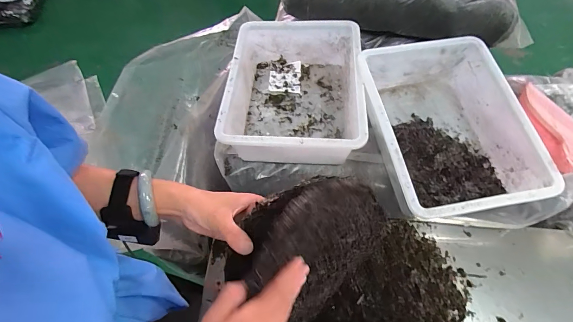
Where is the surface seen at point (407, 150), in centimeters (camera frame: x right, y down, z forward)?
(24.3, -2.0, 64.8)

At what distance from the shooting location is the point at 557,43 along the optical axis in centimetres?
214.3

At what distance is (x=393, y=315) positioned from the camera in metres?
0.68

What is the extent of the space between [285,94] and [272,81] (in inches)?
2.29

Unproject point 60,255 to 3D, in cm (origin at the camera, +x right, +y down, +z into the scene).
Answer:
(-18.0, 7.5, 25.7)

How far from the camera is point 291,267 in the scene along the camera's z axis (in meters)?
0.34

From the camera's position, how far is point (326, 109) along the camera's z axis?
0.76 metres

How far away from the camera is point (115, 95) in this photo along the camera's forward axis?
844 millimetres

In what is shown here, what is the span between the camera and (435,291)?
718mm

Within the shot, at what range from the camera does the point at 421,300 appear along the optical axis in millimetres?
702

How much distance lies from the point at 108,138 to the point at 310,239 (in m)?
0.72

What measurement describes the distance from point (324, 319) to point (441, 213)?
13.05 inches

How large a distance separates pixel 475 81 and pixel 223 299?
0.70 metres

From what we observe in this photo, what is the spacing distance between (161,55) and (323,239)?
781 mm

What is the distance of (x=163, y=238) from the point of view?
2.393 feet

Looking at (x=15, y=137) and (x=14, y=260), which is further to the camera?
(x=15, y=137)

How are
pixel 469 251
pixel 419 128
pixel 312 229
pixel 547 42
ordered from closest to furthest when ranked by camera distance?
pixel 312 229 → pixel 419 128 → pixel 469 251 → pixel 547 42

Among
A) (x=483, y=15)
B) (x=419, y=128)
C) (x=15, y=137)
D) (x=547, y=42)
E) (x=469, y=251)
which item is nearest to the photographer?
(x=15, y=137)

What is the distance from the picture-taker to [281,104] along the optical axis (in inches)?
30.29

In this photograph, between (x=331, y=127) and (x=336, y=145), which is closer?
(x=336, y=145)

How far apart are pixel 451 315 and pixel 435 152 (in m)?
0.36

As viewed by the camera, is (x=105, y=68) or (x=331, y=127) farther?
(x=105, y=68)

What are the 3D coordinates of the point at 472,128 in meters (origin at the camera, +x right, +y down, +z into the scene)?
(0.416, -0.072, 0.720)
